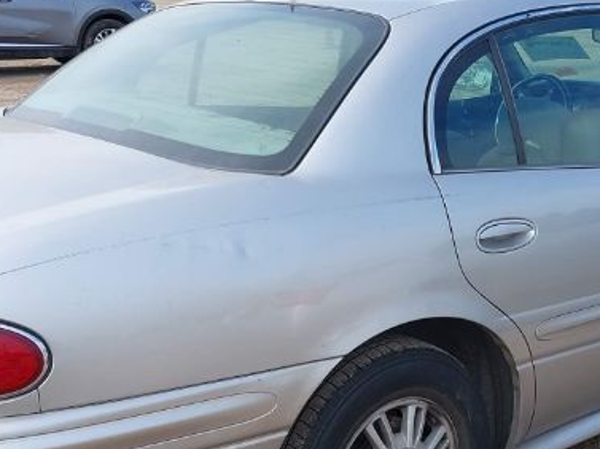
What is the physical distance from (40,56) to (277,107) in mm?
12496

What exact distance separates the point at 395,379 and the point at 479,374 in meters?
0.45

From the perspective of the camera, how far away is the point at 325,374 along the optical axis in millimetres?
2486

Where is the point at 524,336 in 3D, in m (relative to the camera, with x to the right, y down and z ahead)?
(0.62, 0.31, 2.90)

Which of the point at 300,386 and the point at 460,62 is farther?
the point at 460,62

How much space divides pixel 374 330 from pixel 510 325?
0.49 metres

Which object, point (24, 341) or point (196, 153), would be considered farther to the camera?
point (196, 153)

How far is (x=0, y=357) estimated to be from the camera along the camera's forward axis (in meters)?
2.13

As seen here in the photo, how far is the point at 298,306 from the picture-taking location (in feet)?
7.95

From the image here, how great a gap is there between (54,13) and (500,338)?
500 inches

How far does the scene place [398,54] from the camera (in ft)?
9.47

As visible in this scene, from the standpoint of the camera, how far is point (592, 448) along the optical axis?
3.68m

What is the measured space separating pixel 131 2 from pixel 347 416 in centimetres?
1344

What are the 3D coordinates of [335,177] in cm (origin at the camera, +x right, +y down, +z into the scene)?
(9, -11, 263)

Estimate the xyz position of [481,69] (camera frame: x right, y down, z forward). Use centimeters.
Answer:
(51, -43, 302)

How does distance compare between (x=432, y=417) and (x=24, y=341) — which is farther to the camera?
(x=432, y=417)

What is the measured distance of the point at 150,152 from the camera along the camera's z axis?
288 cm

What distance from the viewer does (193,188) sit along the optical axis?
2.53 meters

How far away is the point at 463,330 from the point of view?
286 centimetres

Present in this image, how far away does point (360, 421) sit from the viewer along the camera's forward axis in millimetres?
2588

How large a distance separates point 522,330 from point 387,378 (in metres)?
0.49
